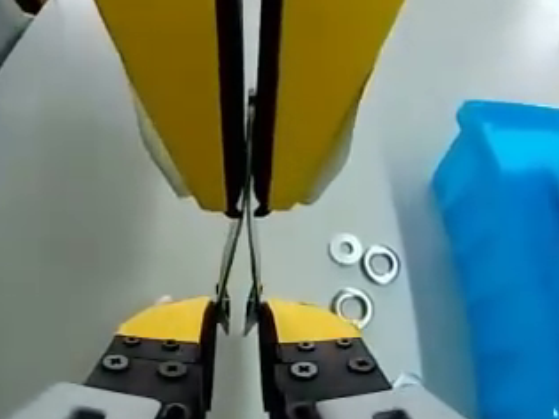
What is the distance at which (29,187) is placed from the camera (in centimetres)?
16.6

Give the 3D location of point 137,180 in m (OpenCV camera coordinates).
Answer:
(-0.071, -0.013, 0.179)

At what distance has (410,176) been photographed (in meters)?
0.20

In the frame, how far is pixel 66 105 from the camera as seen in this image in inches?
7.73

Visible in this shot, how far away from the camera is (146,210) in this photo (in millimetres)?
171

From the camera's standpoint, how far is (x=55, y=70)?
21.1 centimetres

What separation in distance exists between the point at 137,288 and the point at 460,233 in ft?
0.50

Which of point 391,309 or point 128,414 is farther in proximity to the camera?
point 391,309

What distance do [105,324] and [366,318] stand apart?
0.362 feet

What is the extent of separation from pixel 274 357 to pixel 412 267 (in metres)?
0.11

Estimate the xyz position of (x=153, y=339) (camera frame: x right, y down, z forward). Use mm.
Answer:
(-30, 33, 85)

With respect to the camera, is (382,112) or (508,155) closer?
(508,155)

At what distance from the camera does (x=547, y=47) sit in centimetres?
31.5

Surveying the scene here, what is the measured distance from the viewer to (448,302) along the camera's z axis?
0.543 ft

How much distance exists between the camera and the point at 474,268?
0.16m

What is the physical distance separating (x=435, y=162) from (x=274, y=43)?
0.19 metres

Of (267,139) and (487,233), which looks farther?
(487,233)
